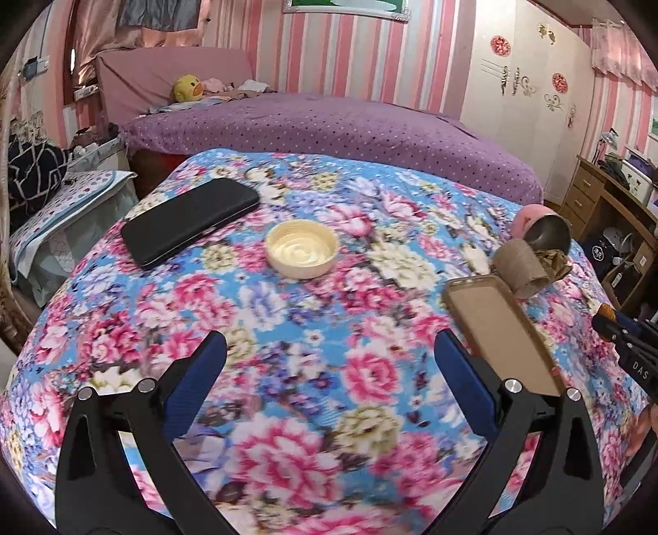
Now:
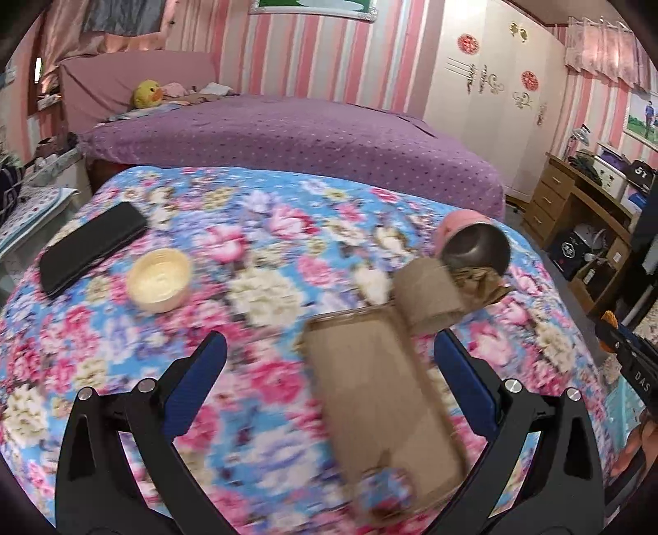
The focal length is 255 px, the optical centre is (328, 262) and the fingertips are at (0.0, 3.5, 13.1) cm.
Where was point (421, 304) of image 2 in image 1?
[522, 273]
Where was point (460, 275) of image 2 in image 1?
[538, 255]
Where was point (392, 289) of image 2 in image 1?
[492, 264]
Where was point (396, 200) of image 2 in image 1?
[475, 194]
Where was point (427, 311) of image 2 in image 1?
[528, 278]
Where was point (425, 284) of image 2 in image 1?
[522, 258]
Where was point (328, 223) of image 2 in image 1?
[430, 209]
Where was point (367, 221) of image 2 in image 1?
[459, 210]
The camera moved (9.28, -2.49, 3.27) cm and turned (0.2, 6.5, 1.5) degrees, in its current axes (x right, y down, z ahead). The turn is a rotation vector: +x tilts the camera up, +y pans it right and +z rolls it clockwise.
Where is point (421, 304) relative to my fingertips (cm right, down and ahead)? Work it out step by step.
In image 1: (522, 273)
Lens distortion: too large to triangulate
Depth by eye ≈ 17.5 cm
Right of the camera ≈ 6.7 cm
Down from the camera ≈ 3.1 cm
From the fingertips = (right, down, depth) - fingertips = (6.7, 3.1, 17.5) - (0.0, 3.5, 13.1) = (6.7, -0.4, 4.4) cm
Would closing now pinch that exact spot? no
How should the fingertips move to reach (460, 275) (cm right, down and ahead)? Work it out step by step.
In image 1: (538, 255)
Lens distortion: too large to triangulate
Depth by eye ≈ 21.2 cm
Right of the camera ≈ 12.2 cm
Down from the camera ≈ 1.3 cm
From the fingertips = (right, down, depth) - fingertips = (12.2, 1.3, 21.2) - (0.0, 3.5, 13.1) = (12.2, -2.2, 8.1) cm
Would closing now pinch that exact spot? no
